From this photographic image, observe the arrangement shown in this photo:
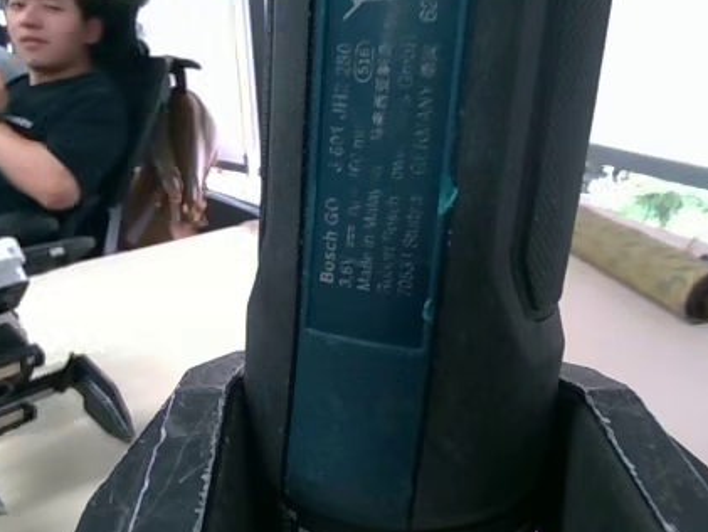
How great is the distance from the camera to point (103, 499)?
0.06 meters

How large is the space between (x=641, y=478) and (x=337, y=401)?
31 mm

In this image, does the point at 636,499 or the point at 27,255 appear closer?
the point at 636,499

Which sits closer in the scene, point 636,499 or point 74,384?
point 636,499

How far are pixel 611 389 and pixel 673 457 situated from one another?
1.2 cm

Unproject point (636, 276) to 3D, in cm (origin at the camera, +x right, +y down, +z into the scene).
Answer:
(25.0, 1.0, 58.2)

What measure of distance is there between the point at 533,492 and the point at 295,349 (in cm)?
3.5

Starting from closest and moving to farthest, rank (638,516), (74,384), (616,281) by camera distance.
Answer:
(638,516)
(74,384)
(616,281)

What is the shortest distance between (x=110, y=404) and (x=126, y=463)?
0.36m

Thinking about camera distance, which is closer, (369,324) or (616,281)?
(369,324)

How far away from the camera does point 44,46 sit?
1.08m

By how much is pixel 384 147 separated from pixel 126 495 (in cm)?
4.1

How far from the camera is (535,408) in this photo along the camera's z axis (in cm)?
7.2

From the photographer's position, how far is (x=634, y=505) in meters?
0.06

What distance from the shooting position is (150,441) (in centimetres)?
6.7

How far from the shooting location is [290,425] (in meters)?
0.07

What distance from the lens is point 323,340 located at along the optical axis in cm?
6.7

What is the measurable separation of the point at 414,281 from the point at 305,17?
0.088 feet

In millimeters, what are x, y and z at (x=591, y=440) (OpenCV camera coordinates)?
(26, 19, 70)

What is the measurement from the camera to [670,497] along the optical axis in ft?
0.20

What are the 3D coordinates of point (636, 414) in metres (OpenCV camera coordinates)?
(0.031, 0.016, 0.071)

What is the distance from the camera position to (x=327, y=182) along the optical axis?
2.50 inches

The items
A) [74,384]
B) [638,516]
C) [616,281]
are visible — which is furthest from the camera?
[616,281]
